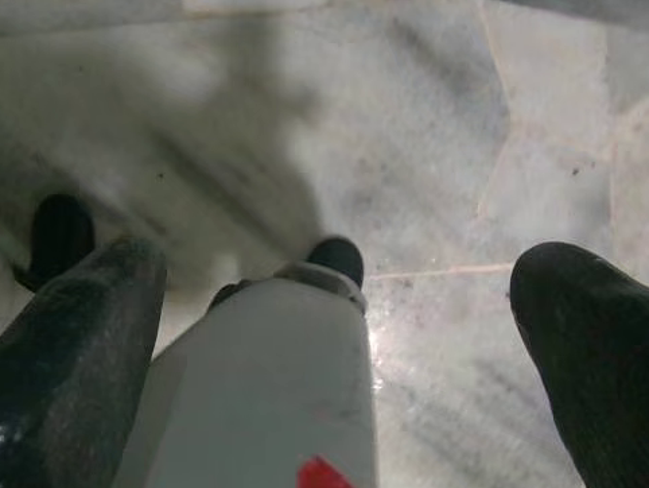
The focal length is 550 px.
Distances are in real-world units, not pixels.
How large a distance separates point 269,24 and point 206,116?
125 millimetres

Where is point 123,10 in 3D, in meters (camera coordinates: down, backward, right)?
(-0.266, -0.604, -0.229)

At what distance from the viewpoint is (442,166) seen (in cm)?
61.8

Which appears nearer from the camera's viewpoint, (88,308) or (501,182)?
(88,308)

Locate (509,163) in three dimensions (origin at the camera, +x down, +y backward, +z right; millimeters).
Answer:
(-89, -618, 205)

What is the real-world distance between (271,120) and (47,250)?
28.9 cm

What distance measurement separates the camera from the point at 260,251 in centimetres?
62.8

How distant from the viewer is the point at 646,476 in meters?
0.068

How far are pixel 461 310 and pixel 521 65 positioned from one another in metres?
0.281

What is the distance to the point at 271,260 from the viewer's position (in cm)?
62.9

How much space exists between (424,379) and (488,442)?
0.323 feet

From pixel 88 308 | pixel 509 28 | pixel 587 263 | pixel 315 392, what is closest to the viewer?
pixel 88 308

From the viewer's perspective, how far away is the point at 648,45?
0.620m

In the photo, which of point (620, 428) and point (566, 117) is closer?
point (620, 428)

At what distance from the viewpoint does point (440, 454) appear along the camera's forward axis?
2.083ft

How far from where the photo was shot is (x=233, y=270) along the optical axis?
630 millimetres

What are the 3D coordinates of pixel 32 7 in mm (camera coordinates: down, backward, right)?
(-273, -606, -337)

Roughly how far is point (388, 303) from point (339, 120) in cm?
21.4

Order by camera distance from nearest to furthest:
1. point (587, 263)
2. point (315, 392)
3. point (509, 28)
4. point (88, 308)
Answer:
1. point (88, 308)
2. point (587, 263)
3. point (315, 392)
4. point (509, 28)

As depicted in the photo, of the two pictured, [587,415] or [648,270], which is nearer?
[587,415]

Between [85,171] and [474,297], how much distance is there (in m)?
0.467

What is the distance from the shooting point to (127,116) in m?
0.614

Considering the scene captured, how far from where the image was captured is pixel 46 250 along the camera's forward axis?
0.596 meters
